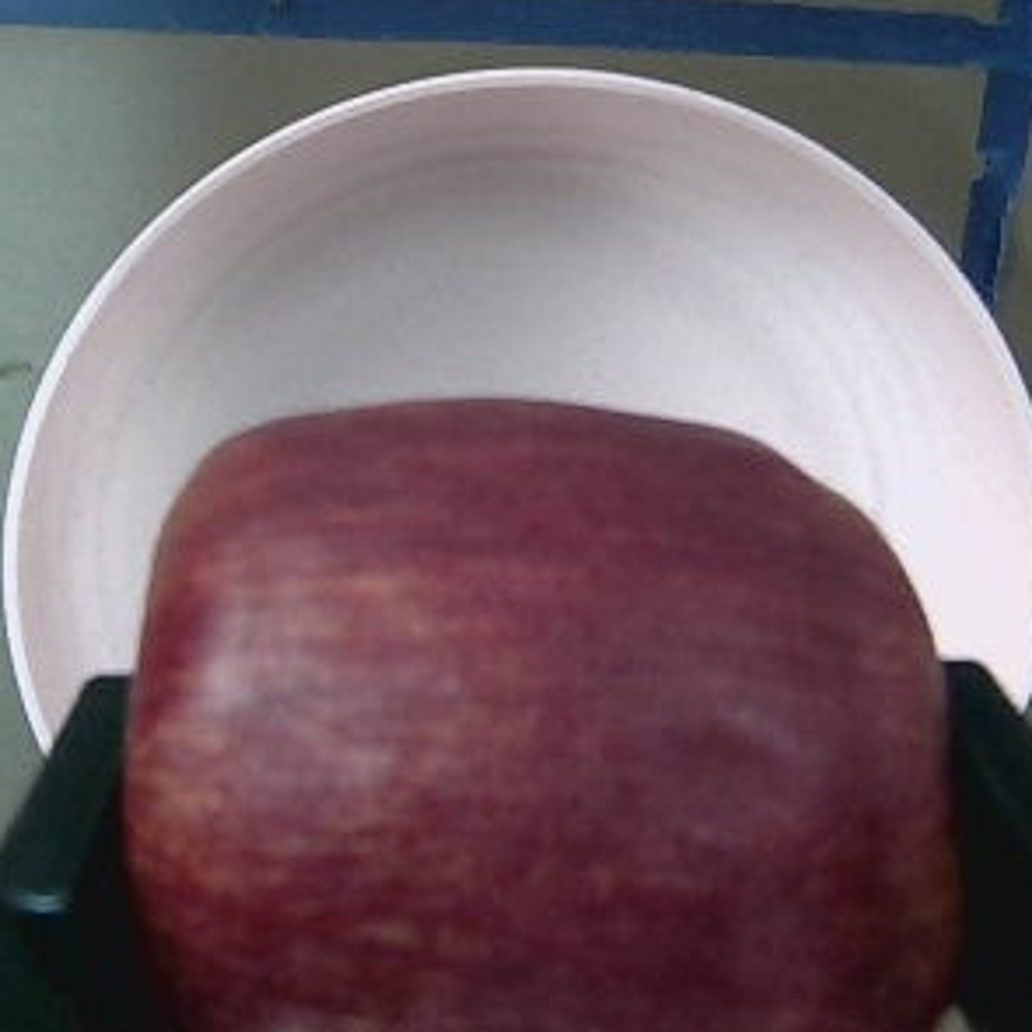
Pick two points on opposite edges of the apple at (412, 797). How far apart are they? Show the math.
Real span ≈ 6.5 cm
Opposite edges: (124, 797), (946, 797)
Apparent span = 946 - 124 = 822 px
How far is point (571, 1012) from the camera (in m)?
0.117
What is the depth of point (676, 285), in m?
0.316
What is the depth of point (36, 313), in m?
0.324
